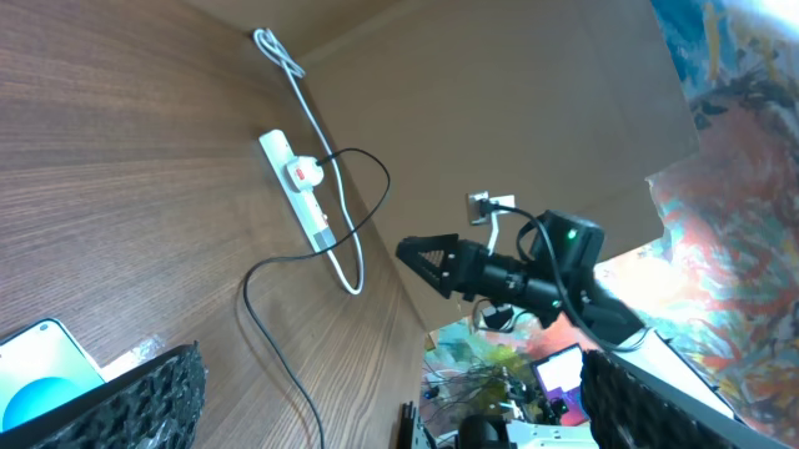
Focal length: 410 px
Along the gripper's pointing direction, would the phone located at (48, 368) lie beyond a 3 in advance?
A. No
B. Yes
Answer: B. Yes
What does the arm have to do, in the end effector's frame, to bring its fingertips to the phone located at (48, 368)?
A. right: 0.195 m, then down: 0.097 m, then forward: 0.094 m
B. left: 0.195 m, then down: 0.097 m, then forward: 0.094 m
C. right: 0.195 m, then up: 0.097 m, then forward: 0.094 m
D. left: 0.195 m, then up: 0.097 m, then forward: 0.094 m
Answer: B. left: 0.195 m, then down: 0.097 m, then forward: 0.094 m
